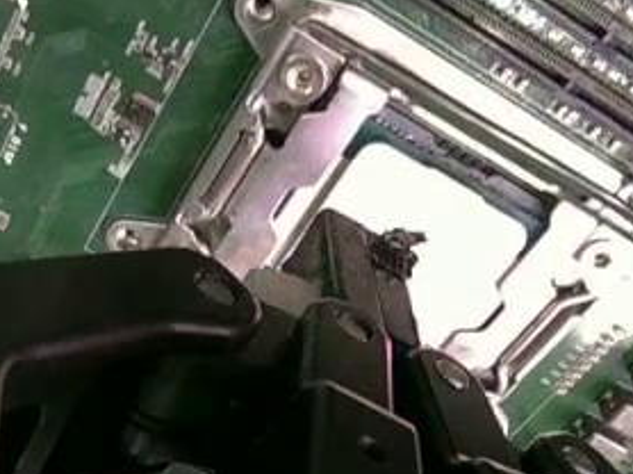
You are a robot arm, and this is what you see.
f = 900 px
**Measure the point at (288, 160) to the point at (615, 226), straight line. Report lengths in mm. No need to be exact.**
Roughly 66 mm.

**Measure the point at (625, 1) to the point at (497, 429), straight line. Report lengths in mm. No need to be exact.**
Roughly 83 mm.

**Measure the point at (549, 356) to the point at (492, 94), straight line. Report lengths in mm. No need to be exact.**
Roughly 63 mm.

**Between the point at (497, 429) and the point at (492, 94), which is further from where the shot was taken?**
The point at (492, 94).

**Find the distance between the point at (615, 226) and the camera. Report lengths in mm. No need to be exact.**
Roughly 181 mm.

